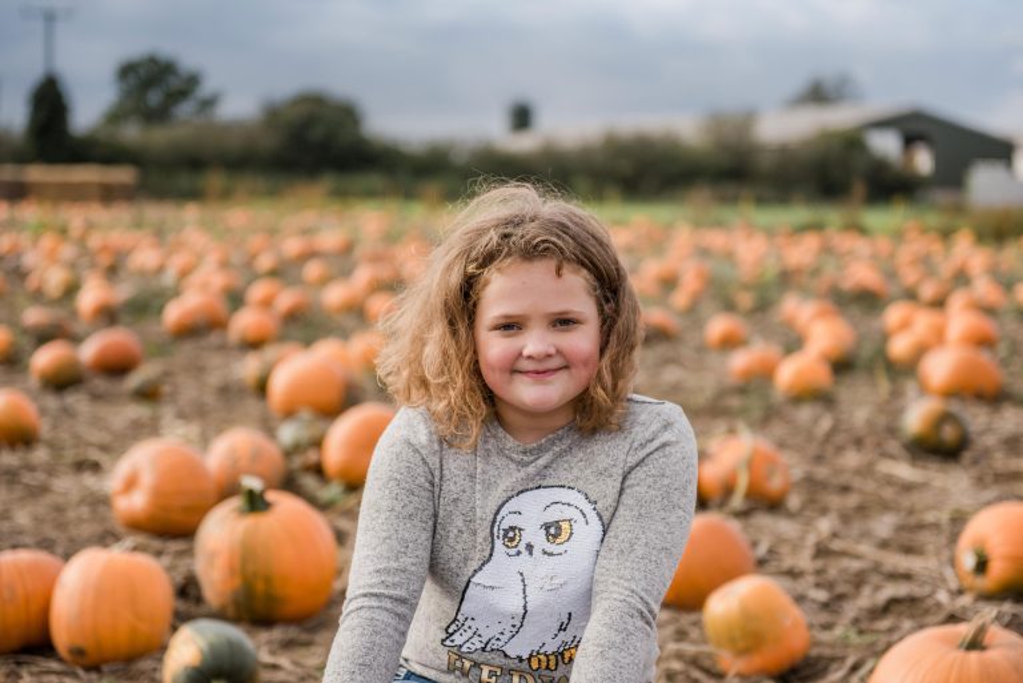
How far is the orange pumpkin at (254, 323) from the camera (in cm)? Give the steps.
Edge pixels: (227, 326), (281, 326)
True span ≈ 38.3 cm
Span in the image = 281 - 227 = 54 px
Focal length ≈ 1040 px
Depth = focal length × true span / span in the image = 1040 × 38.3 / 54 = 737.6 cm
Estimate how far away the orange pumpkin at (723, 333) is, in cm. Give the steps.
Edge pixels: (703, 331), (748, 331)
True span ≈ 33.0 cm
Span in the image = 748 - 703 = 45 px
Depth = focal length × true span / span in the image = 1040 × 33.0 / 45 = 762.7 cm
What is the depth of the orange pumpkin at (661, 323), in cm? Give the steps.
Edge pixels: (642, 323), (678, 323)
True span ≈ 27.7 cm
Span in the image = 678 - 642 = 36 px
Depth = focal length × true span / span in the image = 1040 × 27.7 / 36 = 800.2 cm
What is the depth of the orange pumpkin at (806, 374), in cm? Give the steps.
Edge pixels: (772, 377), (833, 377)
True span ≈ 35.1 cm
Span in the image = 833 - 772 = 61 px
Depth = focal length × true span / span in the image = 1040 × 35.1 / 61 = 598.4 cm
